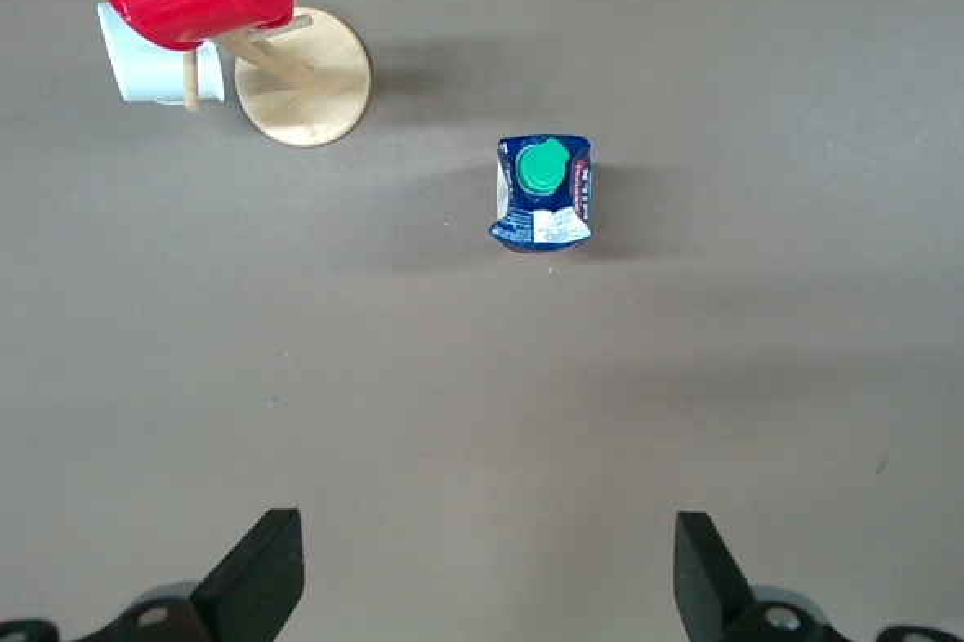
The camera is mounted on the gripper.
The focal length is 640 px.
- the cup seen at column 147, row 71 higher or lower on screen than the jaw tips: higher
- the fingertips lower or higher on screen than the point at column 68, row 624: higher
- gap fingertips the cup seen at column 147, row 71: 16.8 inches
